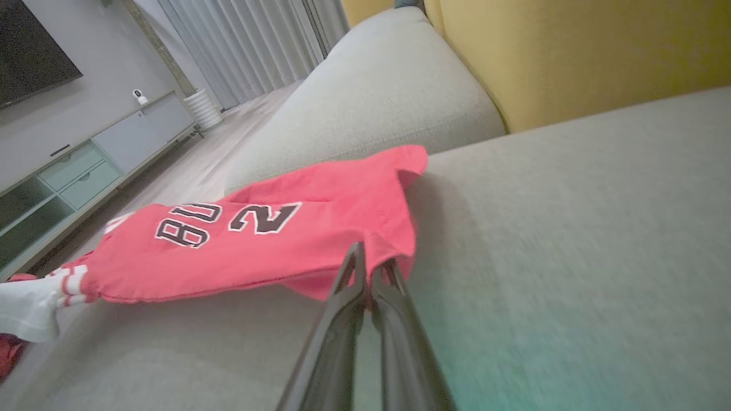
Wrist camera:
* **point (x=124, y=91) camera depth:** 254.7 centimetres
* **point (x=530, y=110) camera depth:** 39.2 centimetres
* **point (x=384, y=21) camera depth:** 159.7 centimetres
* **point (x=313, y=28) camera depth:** 307.9 centimetres
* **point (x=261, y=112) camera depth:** 281.1 centimetres
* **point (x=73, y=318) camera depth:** 30.0 centimetres
